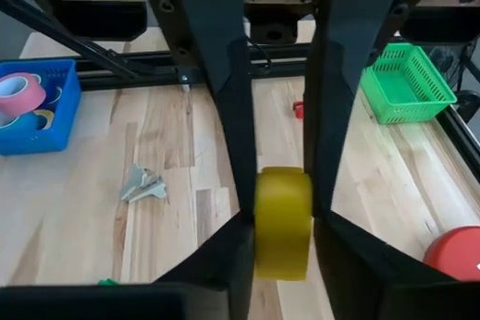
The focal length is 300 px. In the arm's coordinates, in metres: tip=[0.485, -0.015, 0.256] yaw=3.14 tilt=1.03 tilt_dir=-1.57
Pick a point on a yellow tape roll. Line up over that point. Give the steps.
Yellow tape roll: pixel (282, 222)
Where the gripper would land: (288, 217)
Error right in the picture ≈ -0.003 m
Error up in the picture ≈ -0.010 m
Picture right, in the arm's axes = (cos(yaw), sin(yaw)) = (cos(3.14), sin(3.14)) = (-1.000, 0.002)
Picture up, in the arm's axes = (-sin(yaw), cos(yaw)) = (-0.002, -1.000)
Move = error right × picture right + error up × picture up = -0.003 × (-1.000, 0.002) + (-0.010) × (-0.002, -1.000) = (0.003, 0.010) m
Target = tip + move = (0.485, -0.015) + (0.003, 0.010) = (0.488, -0.005) m
Distance to move = √(0.003² + 0.010²) = 0.010 m
Lined up to begin with (within 0.02 m)? 0.010 < 0.02, so yes
